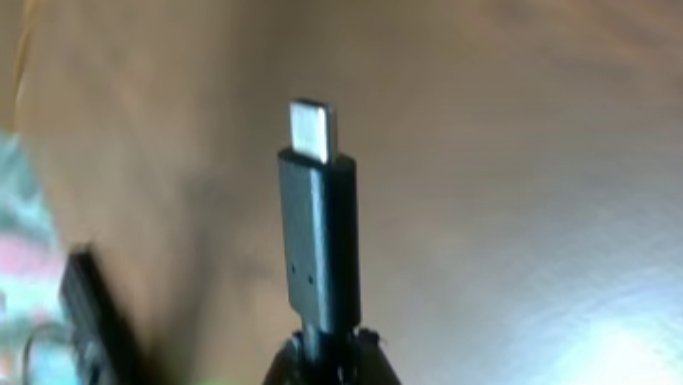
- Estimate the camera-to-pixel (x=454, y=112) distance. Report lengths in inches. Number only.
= 10.9
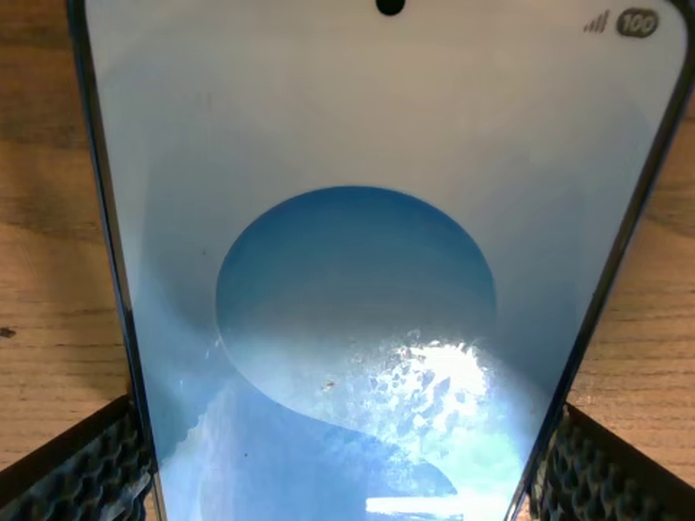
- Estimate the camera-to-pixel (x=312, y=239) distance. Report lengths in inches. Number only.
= 2.8
